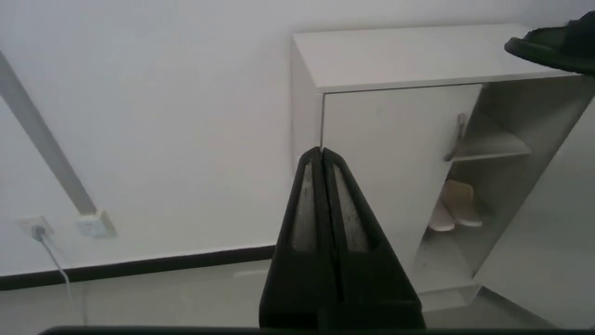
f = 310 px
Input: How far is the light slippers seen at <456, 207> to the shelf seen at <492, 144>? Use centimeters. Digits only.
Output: 19.1
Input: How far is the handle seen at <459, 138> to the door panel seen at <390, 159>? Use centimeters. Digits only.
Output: 11.8
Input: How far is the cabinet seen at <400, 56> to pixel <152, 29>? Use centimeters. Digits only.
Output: 46.6
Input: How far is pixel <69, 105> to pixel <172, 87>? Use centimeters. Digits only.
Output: 22.4
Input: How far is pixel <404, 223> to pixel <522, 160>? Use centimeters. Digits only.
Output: 32.1
